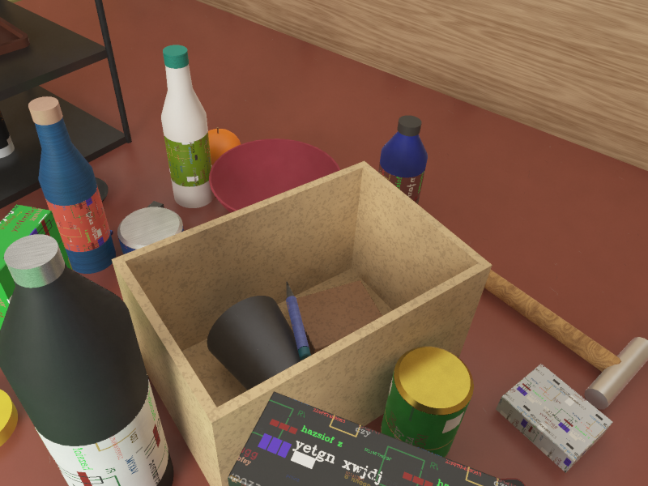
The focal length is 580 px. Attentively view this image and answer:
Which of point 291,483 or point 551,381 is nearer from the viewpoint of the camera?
point 291,483

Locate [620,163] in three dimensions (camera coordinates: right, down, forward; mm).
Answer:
(510, -137, 997)

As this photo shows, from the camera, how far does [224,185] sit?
85.4 cm

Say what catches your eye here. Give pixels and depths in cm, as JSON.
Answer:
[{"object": "can", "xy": [147, 228], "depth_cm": 76.9}, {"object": "marker", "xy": [297, 325], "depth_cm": 60.2}, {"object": "bottle", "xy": [71, 191], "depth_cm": 66.2}]

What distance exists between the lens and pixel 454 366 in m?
0.543

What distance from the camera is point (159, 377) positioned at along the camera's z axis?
56.9 cm

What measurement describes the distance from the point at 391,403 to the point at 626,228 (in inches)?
21.07

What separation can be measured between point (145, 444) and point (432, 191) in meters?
0.597

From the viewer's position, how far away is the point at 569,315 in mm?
741

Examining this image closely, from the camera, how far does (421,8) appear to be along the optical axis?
3.522ft

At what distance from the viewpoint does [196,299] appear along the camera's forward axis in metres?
0.629

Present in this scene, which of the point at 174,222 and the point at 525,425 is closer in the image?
the point at 525,425

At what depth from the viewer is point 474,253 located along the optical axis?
56.9cm

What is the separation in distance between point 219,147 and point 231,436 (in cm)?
52.2

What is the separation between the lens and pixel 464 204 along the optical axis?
894 mm

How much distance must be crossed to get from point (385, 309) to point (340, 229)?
11.6 centimetres

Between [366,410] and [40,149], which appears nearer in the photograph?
[366,410]

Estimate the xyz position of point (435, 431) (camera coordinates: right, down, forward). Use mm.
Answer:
(102, 172, 530)
